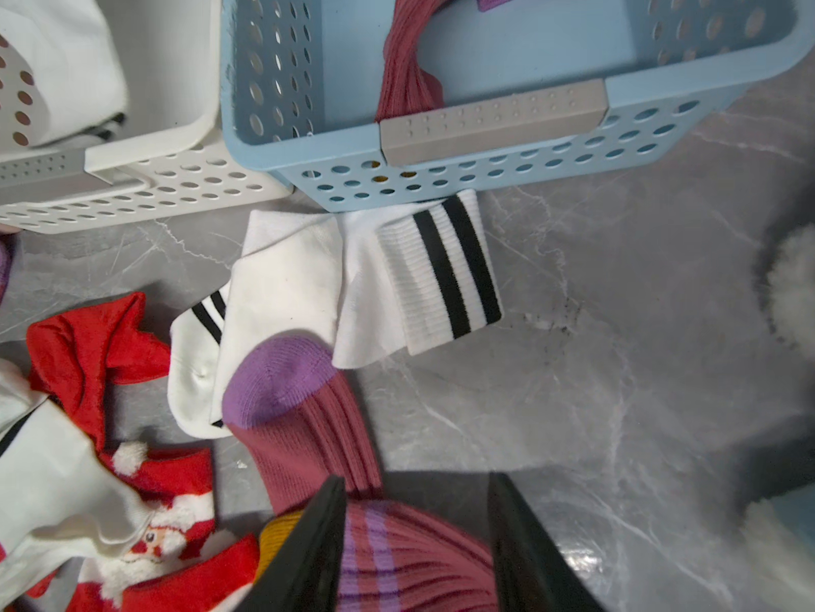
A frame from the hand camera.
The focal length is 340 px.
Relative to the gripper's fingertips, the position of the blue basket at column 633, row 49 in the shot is higher.
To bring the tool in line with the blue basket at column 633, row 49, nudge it right.
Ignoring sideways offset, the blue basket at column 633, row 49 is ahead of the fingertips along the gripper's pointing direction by 0.176 m.
